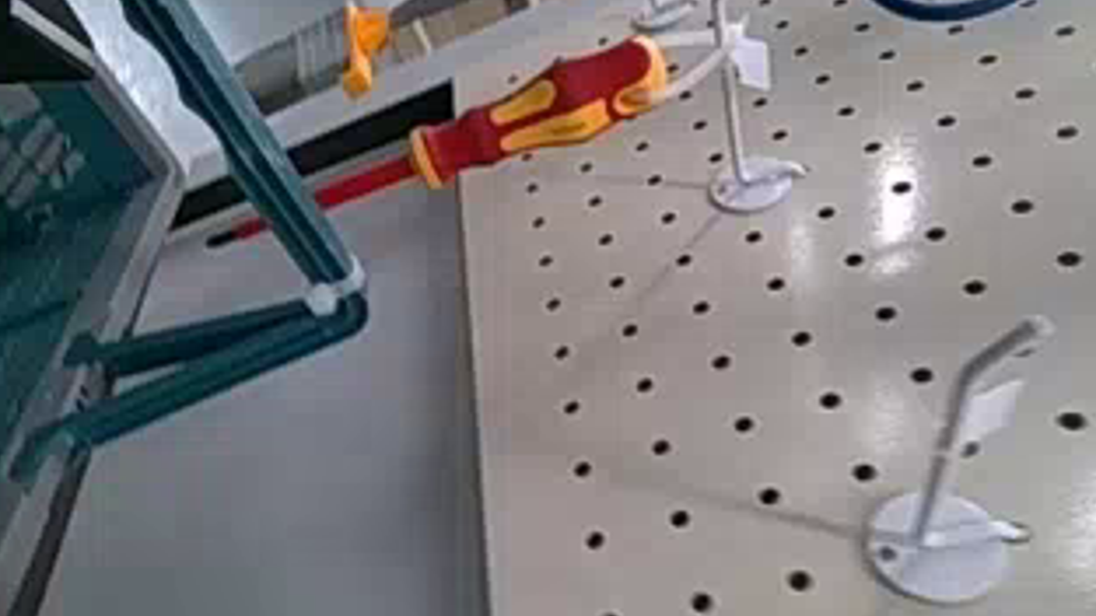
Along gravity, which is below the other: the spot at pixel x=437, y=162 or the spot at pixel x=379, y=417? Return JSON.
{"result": "spot at pixel x=379, y=417"}
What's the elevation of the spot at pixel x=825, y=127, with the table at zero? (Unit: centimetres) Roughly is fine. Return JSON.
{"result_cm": 3}
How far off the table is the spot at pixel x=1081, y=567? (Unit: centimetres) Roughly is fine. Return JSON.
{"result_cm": 3}
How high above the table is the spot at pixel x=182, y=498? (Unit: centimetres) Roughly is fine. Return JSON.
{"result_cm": 0}
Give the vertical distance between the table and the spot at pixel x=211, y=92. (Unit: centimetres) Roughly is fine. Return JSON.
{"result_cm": 20}
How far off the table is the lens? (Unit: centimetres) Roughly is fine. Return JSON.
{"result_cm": 26}
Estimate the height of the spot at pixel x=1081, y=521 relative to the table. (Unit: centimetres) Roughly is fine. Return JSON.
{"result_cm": 3}
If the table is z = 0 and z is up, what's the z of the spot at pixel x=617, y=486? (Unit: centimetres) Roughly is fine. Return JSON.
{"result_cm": 3}
